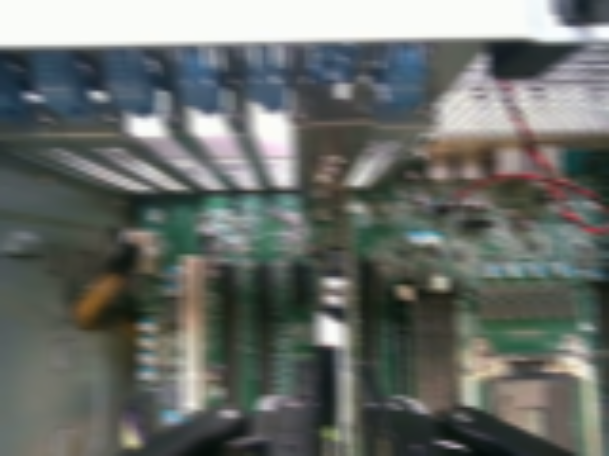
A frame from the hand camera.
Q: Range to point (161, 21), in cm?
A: 8.0
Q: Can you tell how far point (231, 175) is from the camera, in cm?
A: 18.7
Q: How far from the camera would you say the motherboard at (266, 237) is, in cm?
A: 22.8
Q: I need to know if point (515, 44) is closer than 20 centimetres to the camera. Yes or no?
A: yes
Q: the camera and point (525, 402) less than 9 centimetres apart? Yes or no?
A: no
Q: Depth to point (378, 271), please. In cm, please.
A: 22.7
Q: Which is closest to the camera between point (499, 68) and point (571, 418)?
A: point (499, 68)
